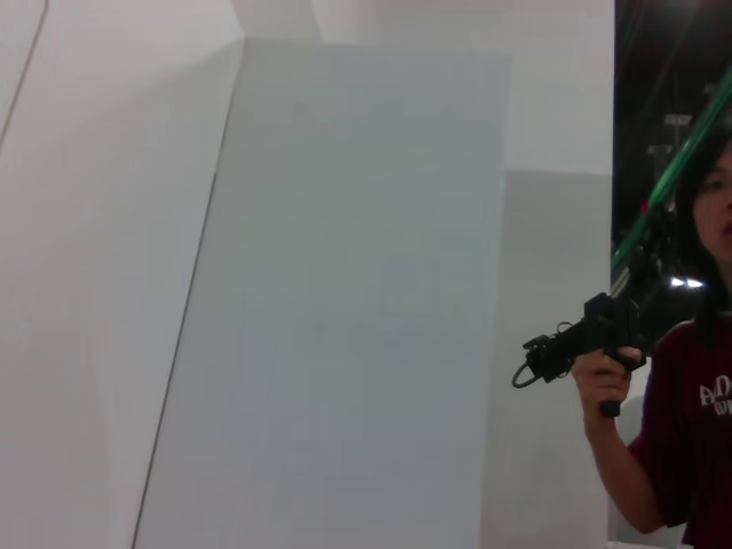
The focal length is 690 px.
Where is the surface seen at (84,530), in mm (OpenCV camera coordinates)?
(-278, 257, 715)

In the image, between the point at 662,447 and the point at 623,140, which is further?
the point at 623,140

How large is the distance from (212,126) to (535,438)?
1.361m

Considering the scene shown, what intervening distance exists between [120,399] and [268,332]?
20.6 cm

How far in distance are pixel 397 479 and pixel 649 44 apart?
15.818 feet

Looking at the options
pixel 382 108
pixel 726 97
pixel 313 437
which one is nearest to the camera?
pixel 313 437

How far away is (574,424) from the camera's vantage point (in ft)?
6.379

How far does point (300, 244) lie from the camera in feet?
3.086

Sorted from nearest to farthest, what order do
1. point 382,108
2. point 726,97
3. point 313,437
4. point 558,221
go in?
point 313,437
point 382,108
point 558,221
point 726,97

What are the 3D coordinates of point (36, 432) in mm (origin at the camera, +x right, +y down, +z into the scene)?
(-284, 137, 621)

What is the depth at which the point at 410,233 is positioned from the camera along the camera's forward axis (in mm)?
934

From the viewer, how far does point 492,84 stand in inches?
39.92

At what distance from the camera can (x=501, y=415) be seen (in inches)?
77.03

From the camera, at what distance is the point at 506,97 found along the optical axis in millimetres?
1005

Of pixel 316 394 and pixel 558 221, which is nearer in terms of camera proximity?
pixel 316 394

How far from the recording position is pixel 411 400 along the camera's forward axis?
2.788 feet

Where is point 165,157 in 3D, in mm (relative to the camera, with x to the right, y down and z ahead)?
(-228, -143, 828)

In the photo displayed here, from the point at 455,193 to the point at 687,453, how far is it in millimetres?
550

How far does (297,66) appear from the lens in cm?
104.0

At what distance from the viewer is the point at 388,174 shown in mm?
968

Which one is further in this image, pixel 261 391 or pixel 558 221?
pixel 558 221

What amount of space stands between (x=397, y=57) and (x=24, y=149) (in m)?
0.612

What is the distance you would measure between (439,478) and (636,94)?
514.9cm
